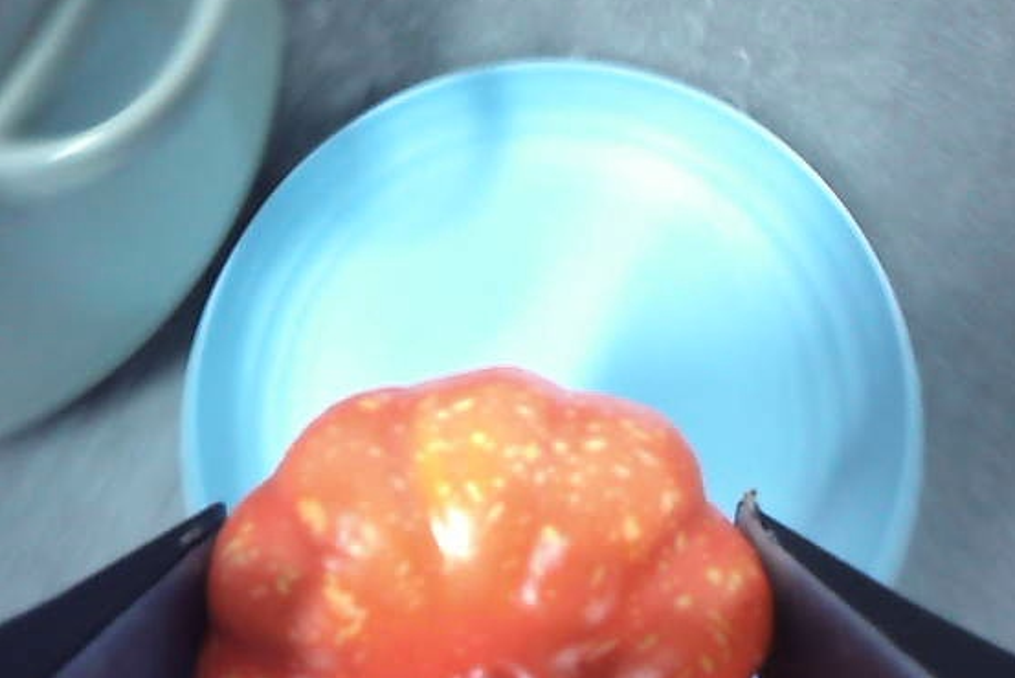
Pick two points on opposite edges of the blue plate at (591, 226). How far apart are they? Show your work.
Physical size ≈ 19.5 cm
Edge pixels: (224, 268), (907, 337)
Apparent size = sqrt((907 - 224)^2 + (337 - 268)^2) = 686 px
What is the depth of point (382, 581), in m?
0.095
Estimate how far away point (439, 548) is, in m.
0.097
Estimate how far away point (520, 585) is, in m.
0.095
